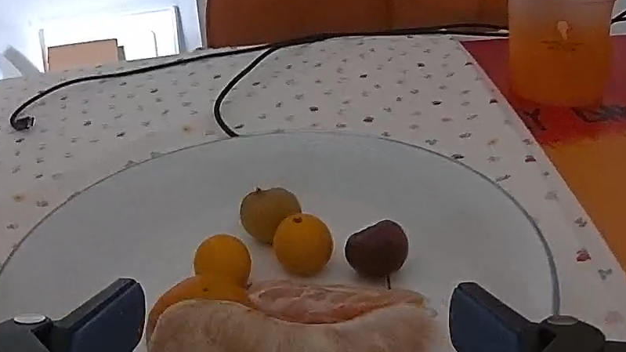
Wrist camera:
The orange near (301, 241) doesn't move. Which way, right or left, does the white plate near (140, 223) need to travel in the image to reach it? right
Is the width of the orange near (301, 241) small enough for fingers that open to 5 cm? yes
